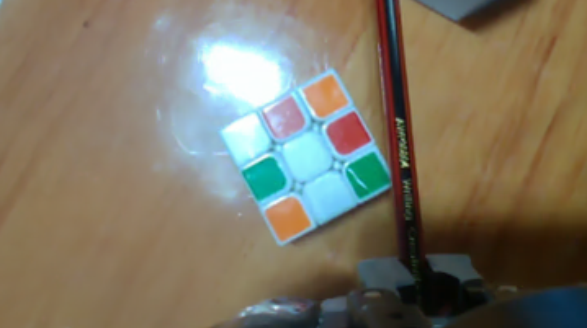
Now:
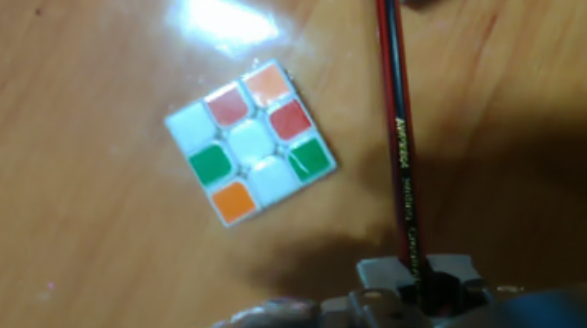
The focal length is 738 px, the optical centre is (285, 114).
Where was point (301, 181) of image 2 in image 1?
[359, 198]
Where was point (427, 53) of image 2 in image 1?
[483, 73]
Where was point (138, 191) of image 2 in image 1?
[181, 210]
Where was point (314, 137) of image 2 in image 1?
[373, 153]
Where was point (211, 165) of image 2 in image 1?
[265, 179]
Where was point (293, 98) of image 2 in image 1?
[351, 110]
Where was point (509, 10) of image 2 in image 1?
[568, 31]
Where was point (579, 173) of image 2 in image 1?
out of view
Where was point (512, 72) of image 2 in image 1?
[572, 95]
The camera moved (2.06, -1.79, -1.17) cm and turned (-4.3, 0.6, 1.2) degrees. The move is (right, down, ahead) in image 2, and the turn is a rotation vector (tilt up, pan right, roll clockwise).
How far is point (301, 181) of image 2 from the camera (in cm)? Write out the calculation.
Same point in image 1: (359, 198)
Lens distortion: small
With the camera's turn undone = (359, 198) rotated by (4.3, -0.6, -1.2) degrees = (352, 141)
Disparity in x = 352 − 301 = 51 px
Pixels from centre = 352 − 285 = 67 px
Depth = (focal length × move right − pixels from centre × move ahead) / disparity = (738 × 2.06 − 67 × (-1.17)) / 51 = (1520.28 − (-78.39)) / 51 = 1598.67 / 51 = 31.3 cm
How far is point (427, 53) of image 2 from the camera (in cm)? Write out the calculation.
Same point in image 1: (483, 73)
Lens distortion: small
With the camera's turn undone = (483, 73) rotated by (4.3, -0.6, -1.2) degrees = (475, 13)
Disparity in x = 475 − 427 = 48 px
Pixels from centre = 475 − 285 = 190 px
Depth = (focal length × move right − pixels from centre × move ahead) / disparity = (738 × 2.06 − 190 × (-1.17)) / 48 = (1520.28 − (-222.3)) / 48 = 1742.58 / 48 = 36.3 cm
